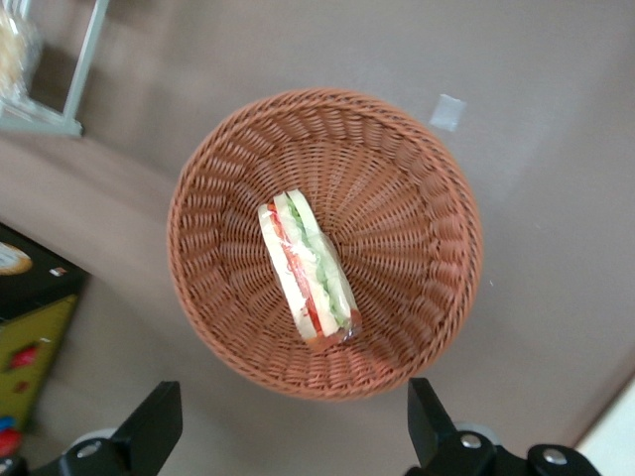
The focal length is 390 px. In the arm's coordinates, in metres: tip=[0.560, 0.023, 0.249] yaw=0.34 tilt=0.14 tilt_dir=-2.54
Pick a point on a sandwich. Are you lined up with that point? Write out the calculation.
Sandwich: at (309, 274)
Where the gripper would land: (329, 269)
Error right in the picture ≈ -0.016 m
Error up in the picture ≈ -0.004 m
Picture right, in the arm's axes = (cos(yaw), sin(yaw)) = (cos(0.34), sin(0.34)) = (0.943, 0.333)
Picture up, in the arm's axes = (-sin(yaw), cos(yaw)) = (-0.333, 0.943)
Move = error right × picture right + error up × picture up = -0.016 × (0.943, 0.333) + (-0.004) × (-0.333, 0.943) = (-0.014, -0.009) m
Target = tip + move = (0.560, 0.023) + (-0.014, -0.009) = (0.546, 0.014) m
Length of the move = √((-0.014)² + (-0.009)²) = 0.017 m
Lined up (within 0.02 m)? 0.017 < 0.02, so yes
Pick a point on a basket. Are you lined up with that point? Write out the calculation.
Basket: at (423, 232)
Where the gripper would land: (329, 269)
Error right in the picture ≈ 0.086 m
Error up in the picture ≈ 0.017 m
Picture right, in the arm's axes = (cos(yaw), sin(yaw)) = (cos(0.34), sin(0.34)) = (0.943, 0.333)
Picture up, in the arm's axes = (-sin(yaw), cos(yaw)) = (-0.333, 0.943)
Move = error right × picture right + error up × picture up = 0.086 × (0.943, 0.333) + 0.017 × (-0.333, 0.943) = (0.075, 0.045) m
Target = tip + move = (0.560, 0.023) + (0.075, 0.045) = (0.635, 0.068) m
Length of the move = √(0.075² + 0.045²) = 0.087 m
Lined up (within 0.02 m)? 0.087 ≥ 0.02, so no
